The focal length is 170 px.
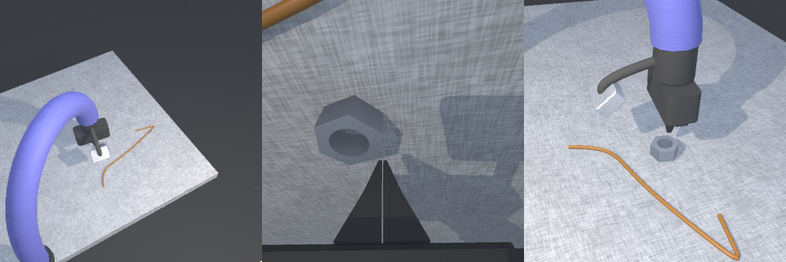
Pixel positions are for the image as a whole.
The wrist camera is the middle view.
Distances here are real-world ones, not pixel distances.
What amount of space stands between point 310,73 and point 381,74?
0.130 ft

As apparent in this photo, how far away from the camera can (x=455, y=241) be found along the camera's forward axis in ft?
1.028

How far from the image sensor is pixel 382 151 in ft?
0.449

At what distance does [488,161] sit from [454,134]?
0.051 m

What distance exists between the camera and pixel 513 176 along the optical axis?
0.542ft

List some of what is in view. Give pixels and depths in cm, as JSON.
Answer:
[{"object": "nut", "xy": [345, 142], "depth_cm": 11.6}]

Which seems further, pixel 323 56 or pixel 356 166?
pixel 356 166

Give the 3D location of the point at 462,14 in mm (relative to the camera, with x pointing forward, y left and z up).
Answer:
(76, -31, 52)

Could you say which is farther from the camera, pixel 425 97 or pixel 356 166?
pixel 356 166

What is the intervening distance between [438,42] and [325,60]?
0.059 meters

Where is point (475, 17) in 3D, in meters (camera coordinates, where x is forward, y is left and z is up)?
(0.077, -0.037, 0.051)

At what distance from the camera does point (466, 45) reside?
8.5 cm

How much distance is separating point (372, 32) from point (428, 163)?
0.110 metres

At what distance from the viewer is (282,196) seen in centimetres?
18.7

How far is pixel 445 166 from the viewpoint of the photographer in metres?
0.153

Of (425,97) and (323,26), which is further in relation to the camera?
(425,97)

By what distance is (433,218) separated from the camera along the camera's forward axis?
0.236 meters

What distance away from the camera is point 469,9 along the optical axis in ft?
0.245
